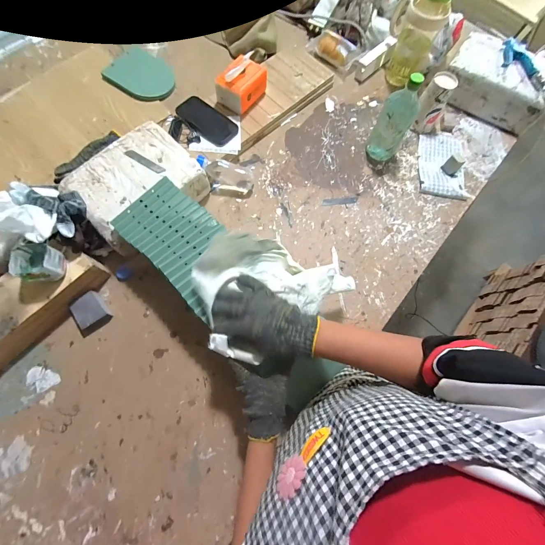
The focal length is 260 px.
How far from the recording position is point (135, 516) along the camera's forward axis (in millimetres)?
480

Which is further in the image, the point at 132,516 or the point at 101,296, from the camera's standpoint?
the point at 101,296

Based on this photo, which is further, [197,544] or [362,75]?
[362,75]

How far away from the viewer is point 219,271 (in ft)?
1.487

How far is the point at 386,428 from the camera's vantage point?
0.745 feet

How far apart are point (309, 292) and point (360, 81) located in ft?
2.704

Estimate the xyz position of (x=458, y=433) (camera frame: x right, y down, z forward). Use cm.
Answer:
(14.5, 12.6, 20.5)

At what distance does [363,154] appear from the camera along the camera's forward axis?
765 mm

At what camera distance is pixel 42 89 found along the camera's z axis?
713 mm

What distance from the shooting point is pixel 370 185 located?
2.393 feet

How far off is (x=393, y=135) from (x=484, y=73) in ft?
1.356

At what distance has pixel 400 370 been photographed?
36.3 cm

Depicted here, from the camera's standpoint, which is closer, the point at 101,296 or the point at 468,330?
the point at 101,296

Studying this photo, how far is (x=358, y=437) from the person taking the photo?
235mm

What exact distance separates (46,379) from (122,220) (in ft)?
1.202

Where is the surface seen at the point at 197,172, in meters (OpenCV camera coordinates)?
(-0.170, -0.228, 0.600)

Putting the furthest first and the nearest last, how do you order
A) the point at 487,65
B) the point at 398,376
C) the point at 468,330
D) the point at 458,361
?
the point at 468,330 → the point at 487,65 → the point at 398,376 → the point at 458,361

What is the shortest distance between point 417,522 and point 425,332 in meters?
1.437

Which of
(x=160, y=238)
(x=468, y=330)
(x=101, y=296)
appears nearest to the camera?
(x=160, y=238)

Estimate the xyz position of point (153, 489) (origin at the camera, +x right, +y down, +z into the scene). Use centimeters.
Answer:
(-22.2, 40.8, 49.3)

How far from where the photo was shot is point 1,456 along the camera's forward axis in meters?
0.504

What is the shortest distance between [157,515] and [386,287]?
649 mm

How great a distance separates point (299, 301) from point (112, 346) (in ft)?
1.385
